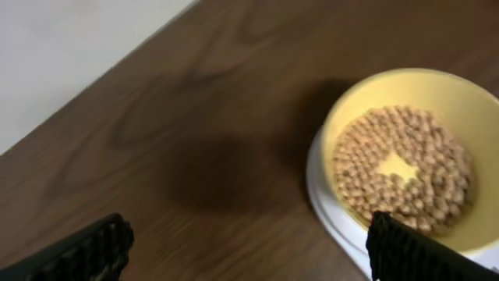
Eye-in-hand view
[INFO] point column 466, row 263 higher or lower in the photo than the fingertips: lower
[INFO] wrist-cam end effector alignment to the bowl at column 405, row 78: 11 centimeters to the right, 3 centimeters up
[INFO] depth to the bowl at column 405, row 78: 18 centimeters
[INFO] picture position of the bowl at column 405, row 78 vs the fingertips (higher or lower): higher
